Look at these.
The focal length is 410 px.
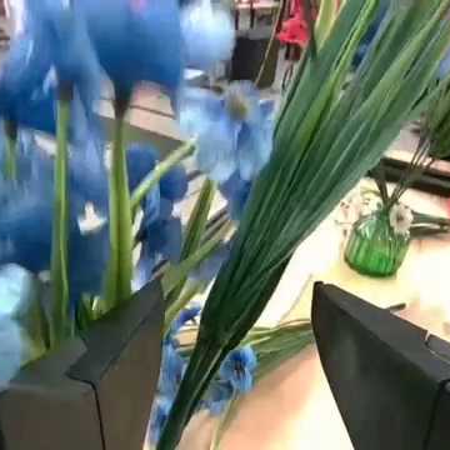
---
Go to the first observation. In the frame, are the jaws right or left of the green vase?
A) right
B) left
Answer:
B) left
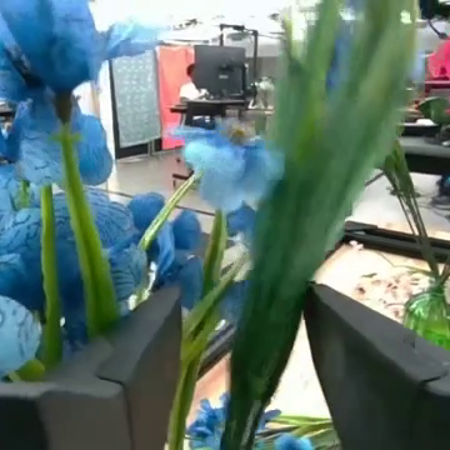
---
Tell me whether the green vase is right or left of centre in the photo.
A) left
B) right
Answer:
B) right
